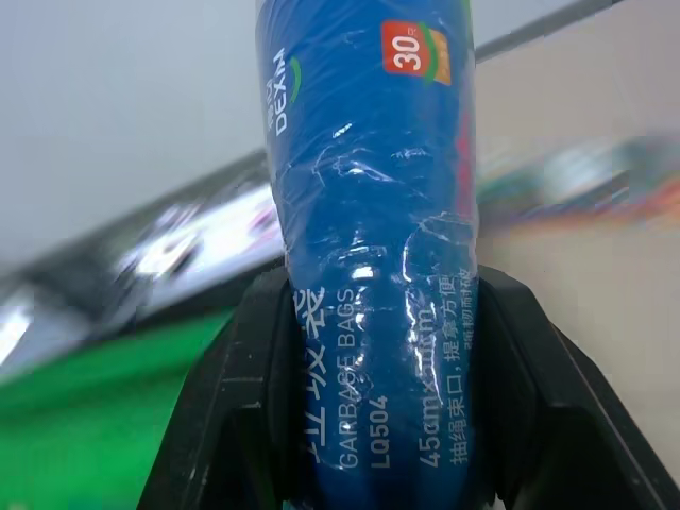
I'm checking: the spot at 460,210 further than 2in from the camera?
A: No B: Yes
-> B
I'm checking: the spot at 431,425 further than 3in from the camera?
A: No B: Yes
-> A
I'm checking: the spot at 409,95 further than 6.5in from the camera?
A: No B: Yes
-> A
I'm checking: the spot at 449,189 further than 1.6in from the camera?
A: Yes B: No
-> A
I'm checking: the spot at 374,211 further than 4.1in from the camera?
A: Yes B: No
-> B
I'm checking: the spot at 324,50 further than 5.3in from the camera?
A: No B: Yes
-> A
Estimate the camera's range to the spot at 420,233.
A: 7in B: 4in C: 2in D: 3in
-> D
I'm wondering how far the spot at 374,211 is from the spot at 409,95.
A: 2in B: 1in
-> B
